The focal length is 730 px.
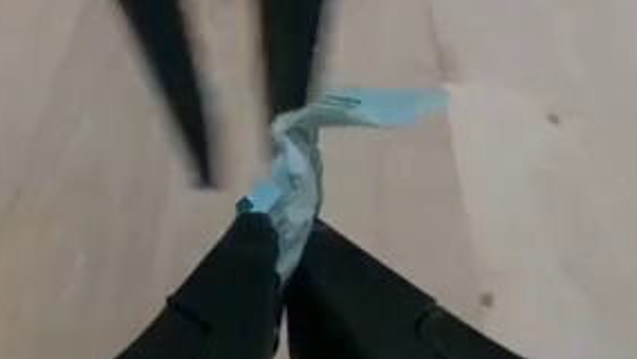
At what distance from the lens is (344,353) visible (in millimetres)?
75

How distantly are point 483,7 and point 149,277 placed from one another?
18.4cm

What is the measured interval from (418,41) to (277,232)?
20.3 centimetres

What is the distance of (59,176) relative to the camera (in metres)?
0.22

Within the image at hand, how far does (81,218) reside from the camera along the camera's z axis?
0.21m

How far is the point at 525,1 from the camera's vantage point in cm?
31.6

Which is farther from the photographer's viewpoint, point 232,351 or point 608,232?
point 608,232

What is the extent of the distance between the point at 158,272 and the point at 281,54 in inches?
4.06

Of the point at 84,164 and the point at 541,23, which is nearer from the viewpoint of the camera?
the point at 84,164

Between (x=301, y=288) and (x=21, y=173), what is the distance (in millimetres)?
161

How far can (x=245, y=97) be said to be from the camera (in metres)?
0.26

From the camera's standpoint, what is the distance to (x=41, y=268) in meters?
0.20

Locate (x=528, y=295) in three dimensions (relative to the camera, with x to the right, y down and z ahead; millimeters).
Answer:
(57, 32, 217)

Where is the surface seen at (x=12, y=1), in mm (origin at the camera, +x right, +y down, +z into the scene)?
(-125, -73, 278)

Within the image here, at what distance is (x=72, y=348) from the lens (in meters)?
0.19

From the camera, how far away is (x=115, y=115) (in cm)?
24.3

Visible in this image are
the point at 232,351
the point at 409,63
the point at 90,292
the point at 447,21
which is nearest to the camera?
the point at 232,351
